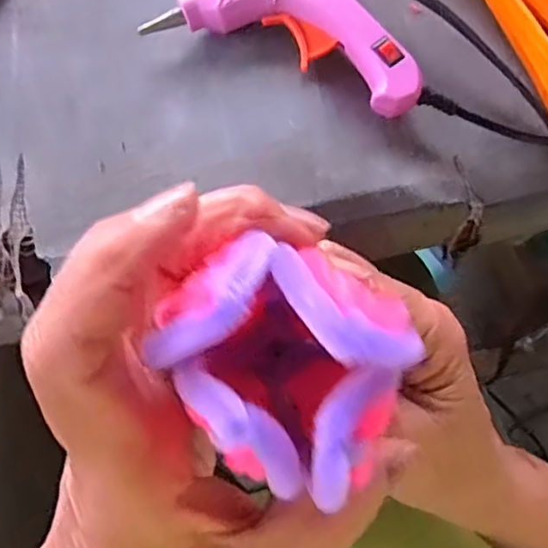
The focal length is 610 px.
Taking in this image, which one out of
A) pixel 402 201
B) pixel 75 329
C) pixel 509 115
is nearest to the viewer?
pixel 75 329

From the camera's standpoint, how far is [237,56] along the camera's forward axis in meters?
0.304

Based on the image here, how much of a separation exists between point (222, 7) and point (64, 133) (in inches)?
3.97

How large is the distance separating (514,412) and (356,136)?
828 millimetres

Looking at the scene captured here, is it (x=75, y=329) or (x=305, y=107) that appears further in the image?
(x=305, y=107)

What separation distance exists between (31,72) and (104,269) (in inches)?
9.03

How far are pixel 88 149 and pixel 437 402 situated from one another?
193mm

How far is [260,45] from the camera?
0.995 ft

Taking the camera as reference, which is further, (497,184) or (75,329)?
(497,184)

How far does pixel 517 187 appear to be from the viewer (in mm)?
302

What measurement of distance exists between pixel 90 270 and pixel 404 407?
6.03 inches

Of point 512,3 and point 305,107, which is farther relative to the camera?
point 512,3

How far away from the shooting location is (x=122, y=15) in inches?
12.71

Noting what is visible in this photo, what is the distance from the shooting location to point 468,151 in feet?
0.989

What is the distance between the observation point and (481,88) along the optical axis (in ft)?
1.043

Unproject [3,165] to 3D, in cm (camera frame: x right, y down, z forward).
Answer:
(-12.6, -5.2, 28.2)

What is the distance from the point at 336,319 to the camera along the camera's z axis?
0.122 meters

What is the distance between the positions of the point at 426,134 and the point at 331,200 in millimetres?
71

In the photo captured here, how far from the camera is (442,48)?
32.8 cm

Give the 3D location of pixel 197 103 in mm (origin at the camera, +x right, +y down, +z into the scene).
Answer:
(-39, -87, 297)

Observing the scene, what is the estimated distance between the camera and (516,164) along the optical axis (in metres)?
0.300

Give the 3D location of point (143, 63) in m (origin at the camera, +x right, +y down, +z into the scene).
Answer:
(-0.069, -0.112, 0.309)

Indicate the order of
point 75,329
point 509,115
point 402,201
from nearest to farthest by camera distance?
point 75,329 < point 402,201 < point 509,115
